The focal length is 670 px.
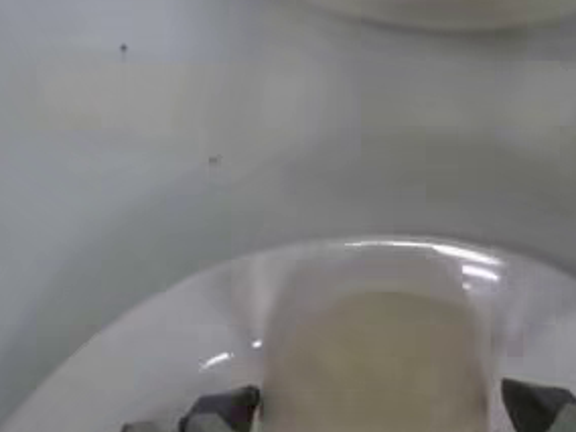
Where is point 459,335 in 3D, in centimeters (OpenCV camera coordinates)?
(6.2, 4.3, 23.4)

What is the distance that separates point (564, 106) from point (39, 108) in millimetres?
213

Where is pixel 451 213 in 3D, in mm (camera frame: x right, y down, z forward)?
(65, -1, 260)

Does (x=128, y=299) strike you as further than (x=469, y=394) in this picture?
Yes

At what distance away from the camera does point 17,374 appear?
264 mm

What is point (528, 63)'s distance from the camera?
270 millimetres

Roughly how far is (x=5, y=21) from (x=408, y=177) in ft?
0.581

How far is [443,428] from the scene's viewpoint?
0.773 feet

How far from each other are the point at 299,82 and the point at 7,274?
137 mm

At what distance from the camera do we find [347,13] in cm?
27.9

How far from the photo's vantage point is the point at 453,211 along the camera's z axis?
26.0cm

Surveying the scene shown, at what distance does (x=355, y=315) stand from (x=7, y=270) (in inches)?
5.43

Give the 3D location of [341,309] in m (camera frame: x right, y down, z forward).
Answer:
(0.020, 0.033, 0.238)

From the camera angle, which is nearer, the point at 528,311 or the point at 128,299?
the point at 528,311

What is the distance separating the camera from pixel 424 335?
23.4cm

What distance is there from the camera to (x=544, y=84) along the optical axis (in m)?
0.267

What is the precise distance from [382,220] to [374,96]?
2.01 inches

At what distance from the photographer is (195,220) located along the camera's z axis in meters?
0.269

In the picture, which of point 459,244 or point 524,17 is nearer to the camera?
point 459,244

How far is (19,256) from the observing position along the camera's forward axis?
27.3cm

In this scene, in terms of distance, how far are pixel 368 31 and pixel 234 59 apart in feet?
0.184
